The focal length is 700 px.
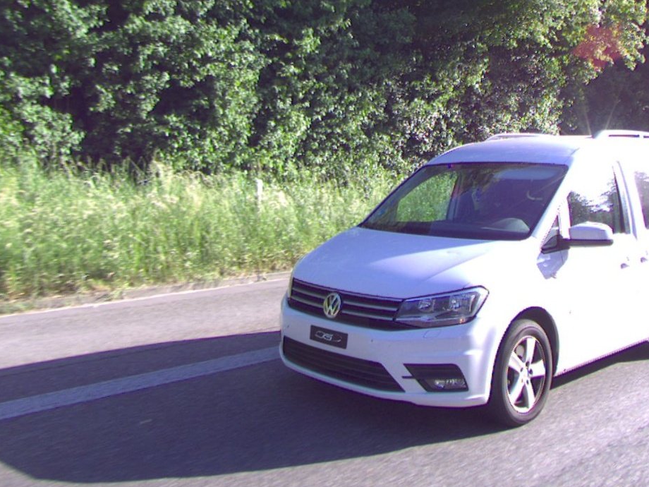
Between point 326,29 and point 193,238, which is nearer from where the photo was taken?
point 193,238

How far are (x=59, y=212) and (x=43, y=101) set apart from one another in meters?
5.92

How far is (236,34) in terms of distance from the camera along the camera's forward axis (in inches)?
533

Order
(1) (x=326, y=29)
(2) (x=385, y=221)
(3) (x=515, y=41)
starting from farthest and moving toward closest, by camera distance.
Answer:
1. (3) (x=515, y=41)
2. (1) (x=326, y=29)
3. (2) (x=385, y=221)

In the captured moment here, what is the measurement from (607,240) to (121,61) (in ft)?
31.4

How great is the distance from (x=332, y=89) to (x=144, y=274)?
8115mm

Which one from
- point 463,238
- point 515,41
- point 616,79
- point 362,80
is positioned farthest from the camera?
point 616,79

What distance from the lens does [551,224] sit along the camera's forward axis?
15.7ft

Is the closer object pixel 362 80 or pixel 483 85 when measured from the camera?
pixel 362 80

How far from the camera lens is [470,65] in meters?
18.6

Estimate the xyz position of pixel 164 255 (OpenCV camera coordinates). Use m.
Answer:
(-1.99, 0.14, 8.69)

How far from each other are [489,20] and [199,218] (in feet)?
38.6

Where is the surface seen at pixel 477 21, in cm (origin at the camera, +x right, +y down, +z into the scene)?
(440, -610, 1976)

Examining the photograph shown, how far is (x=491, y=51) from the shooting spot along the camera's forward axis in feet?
64.9

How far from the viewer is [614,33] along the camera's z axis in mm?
22928

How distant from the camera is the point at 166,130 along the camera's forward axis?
12511 mm

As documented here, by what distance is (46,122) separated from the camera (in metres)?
11.4

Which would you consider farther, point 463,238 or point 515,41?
point 515,41

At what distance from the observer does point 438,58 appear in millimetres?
17578

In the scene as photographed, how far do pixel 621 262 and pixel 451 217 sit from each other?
1209mm

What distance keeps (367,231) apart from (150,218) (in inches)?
178

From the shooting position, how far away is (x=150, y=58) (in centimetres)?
1228

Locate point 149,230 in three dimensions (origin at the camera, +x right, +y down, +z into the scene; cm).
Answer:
(-221, -16, 880)
